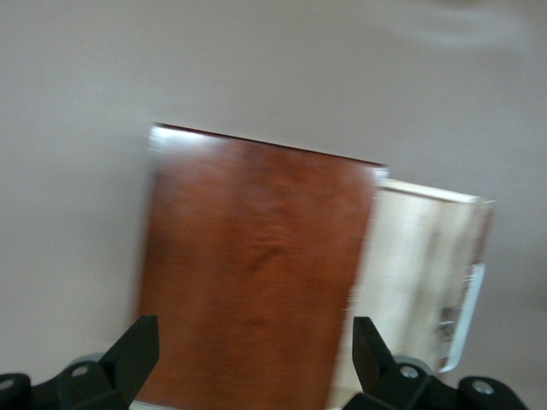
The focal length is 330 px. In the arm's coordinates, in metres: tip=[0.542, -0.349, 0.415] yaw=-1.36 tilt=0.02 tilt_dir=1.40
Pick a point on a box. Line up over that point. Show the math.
Box: at (256, 256)
Going straight down, the gripper lands at: (271, 248)
Gap right in the image ≈ -0.017 m
Gap up in the image ≈ -0.010 m
Image right, in the arm's axes = (cos(yaw), sin(yaw)) = (cos(-1.36), sin(-1.36)) = (0.209, -0.978)
Image up, in the arm's axes = (-sin(yaw), cos(yaw)) = (0.978, 0.209)
Move = gap right · image right + gap up · image up = -0.017 · (0.209, -0.978) + (-0.010) · (0.978, 0.209) = (-0.013, 0.015) m
Goal = tip + move = (0.542, -0.349) + (-0.013, 0.015) = (0.529, -0.334) m
Length of the move = √((-0.013)² + 0.015²) = 0.01985 m
Lined up before moving (within 0.02 m)? 0.01985 < 0.02, so yes
